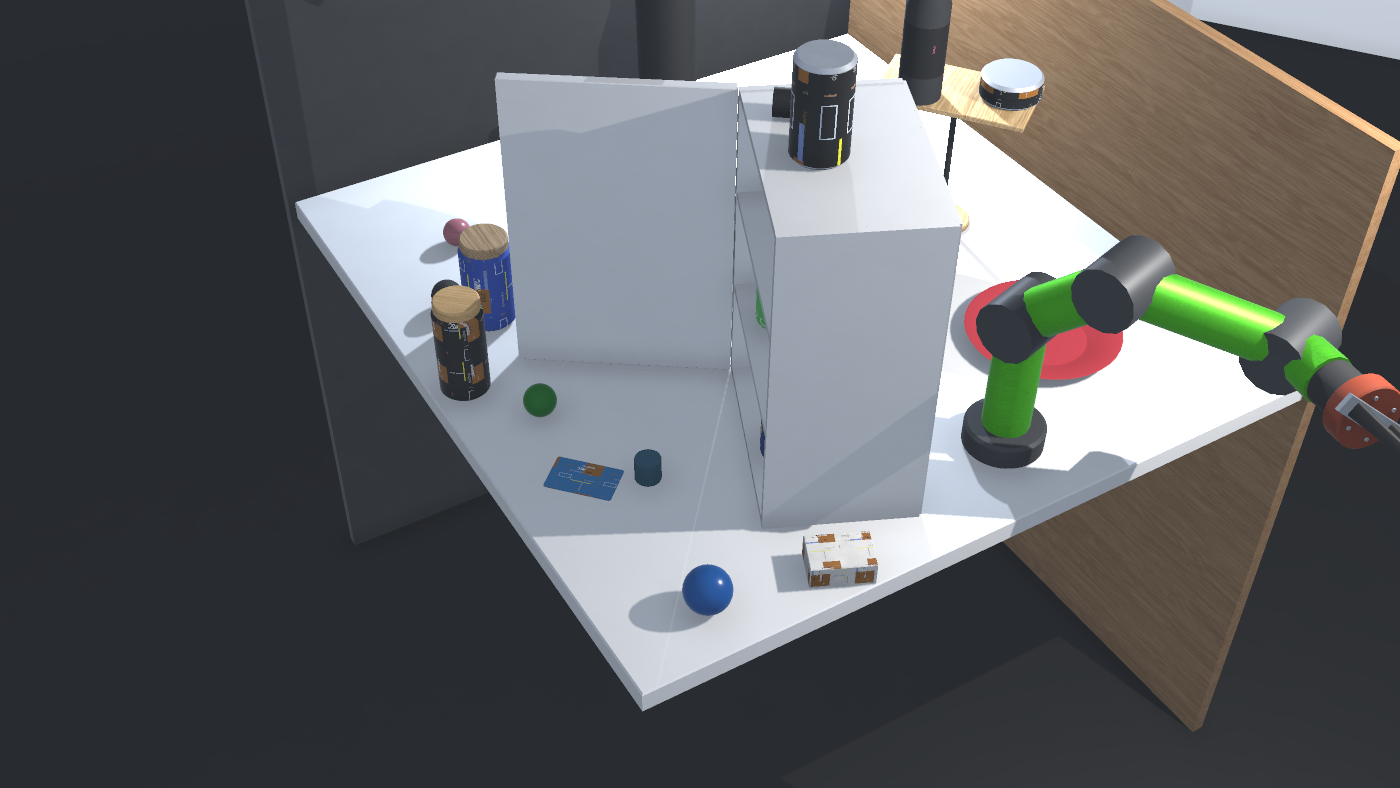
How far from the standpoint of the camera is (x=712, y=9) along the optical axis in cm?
258.0

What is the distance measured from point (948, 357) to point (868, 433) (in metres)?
0.36

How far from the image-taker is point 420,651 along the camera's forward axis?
2694 millimetres

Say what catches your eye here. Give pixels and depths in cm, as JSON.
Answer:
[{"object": "cap", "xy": [647, 467], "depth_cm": 193.1}, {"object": "card", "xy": [583, 478], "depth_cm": 196.0}]

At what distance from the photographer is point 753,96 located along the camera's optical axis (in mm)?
1817

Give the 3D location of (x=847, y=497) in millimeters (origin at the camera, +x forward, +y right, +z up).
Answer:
(1882, 171, -120)

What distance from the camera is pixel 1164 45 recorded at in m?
2.12

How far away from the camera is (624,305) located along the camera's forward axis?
2.05m

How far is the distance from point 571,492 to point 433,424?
0.91 meters

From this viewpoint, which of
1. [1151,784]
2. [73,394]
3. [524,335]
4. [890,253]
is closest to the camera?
[890,253]

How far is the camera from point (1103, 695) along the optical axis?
8.655ft

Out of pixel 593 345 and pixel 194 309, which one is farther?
pixel 194 309

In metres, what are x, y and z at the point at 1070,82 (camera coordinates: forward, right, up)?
(2.304, 0.526, 0.443)

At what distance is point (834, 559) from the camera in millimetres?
1825

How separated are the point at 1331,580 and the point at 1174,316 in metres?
1.31

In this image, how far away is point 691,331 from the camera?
207.0 centimetres

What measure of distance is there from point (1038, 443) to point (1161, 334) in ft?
1.06

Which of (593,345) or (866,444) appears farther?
(593,345)
